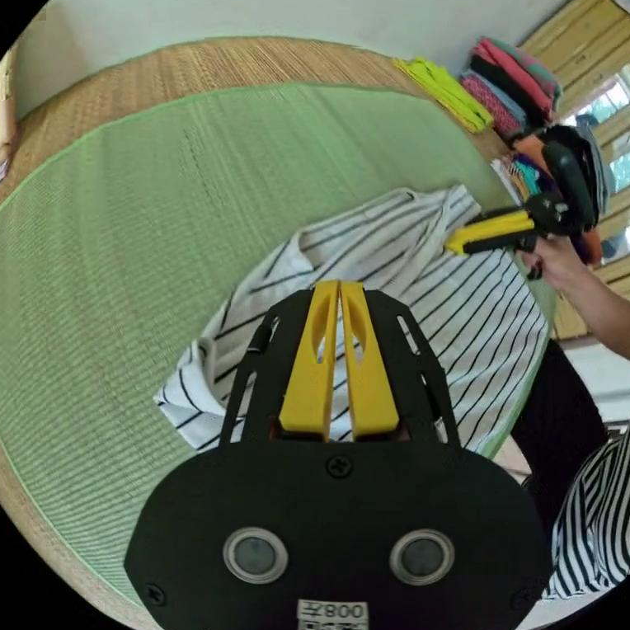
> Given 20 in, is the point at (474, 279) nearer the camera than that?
Yes.
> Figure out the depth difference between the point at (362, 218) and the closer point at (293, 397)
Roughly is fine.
6 in.
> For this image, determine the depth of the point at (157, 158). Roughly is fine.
7 in.
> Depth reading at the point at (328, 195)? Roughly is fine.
9 in.
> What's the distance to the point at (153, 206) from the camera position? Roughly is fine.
7 in.
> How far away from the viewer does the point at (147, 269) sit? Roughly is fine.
7 in.
